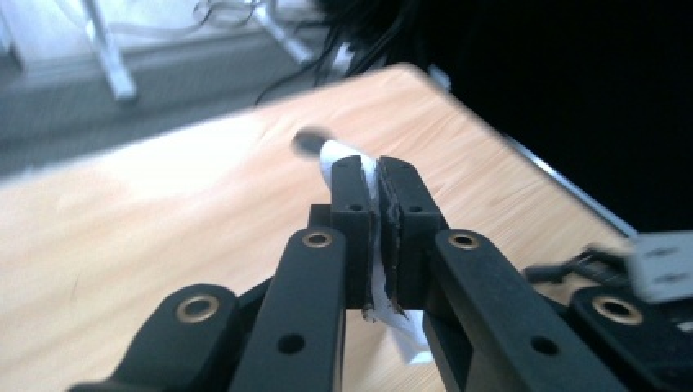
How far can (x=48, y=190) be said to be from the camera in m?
0.323

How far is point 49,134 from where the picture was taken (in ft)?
3.606

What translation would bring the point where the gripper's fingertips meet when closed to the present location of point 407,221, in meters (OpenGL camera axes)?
(0.004, -0.004, 0.029)

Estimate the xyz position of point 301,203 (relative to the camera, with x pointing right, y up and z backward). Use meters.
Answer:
(-0.047, -0.007, -0.372)

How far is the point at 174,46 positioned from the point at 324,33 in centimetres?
70.1

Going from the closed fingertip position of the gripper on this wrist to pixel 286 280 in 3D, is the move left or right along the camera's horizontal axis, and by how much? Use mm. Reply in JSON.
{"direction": "left", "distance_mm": 21}

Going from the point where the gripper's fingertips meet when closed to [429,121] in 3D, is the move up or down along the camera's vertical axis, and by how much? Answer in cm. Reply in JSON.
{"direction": "up", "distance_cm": 10.9}

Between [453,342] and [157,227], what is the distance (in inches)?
12.43

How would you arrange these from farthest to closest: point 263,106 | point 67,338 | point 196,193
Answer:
point 263,106, point 196,193, point 67,338

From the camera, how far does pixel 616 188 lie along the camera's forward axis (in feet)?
2.897

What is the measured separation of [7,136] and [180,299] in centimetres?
142.3

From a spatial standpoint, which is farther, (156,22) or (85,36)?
(156,22)

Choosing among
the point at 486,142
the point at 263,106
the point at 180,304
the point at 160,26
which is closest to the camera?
the point at 180,304

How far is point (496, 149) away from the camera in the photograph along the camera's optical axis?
0.498 m

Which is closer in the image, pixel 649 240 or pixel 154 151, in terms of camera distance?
pixel 649 240

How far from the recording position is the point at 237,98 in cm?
138.2

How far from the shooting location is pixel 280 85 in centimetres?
148.8

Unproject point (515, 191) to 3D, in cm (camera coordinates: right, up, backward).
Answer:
(21.6, 0.6, -45.3)

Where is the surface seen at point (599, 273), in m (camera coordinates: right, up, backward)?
(0.229, -0.070, -0.320)

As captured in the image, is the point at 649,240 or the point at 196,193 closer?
the point at 649,240

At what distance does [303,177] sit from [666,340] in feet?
1.174

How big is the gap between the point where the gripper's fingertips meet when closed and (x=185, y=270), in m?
0.251

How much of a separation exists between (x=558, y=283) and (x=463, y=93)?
90.8cm

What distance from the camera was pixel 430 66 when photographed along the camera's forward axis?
1261 mm

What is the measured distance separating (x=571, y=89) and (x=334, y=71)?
3.261ft

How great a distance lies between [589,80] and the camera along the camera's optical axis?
84.4 centimetres

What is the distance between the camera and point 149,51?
144.2cm
